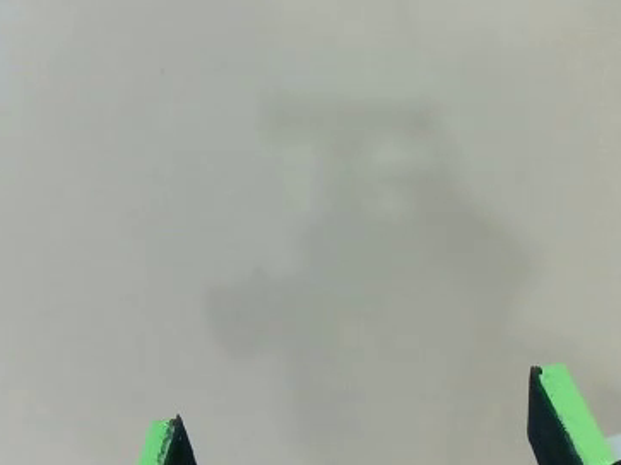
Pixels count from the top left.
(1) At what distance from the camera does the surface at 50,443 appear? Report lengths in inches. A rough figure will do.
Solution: 15 inches
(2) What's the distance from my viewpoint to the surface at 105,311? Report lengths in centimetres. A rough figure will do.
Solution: 35 centimetres
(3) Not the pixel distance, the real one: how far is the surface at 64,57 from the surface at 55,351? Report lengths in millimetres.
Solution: 179 millimetres
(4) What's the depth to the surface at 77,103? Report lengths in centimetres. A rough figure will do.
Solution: 33 centimetres
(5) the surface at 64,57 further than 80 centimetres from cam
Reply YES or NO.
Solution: NO
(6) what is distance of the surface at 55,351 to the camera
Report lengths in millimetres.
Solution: 357 millimetres
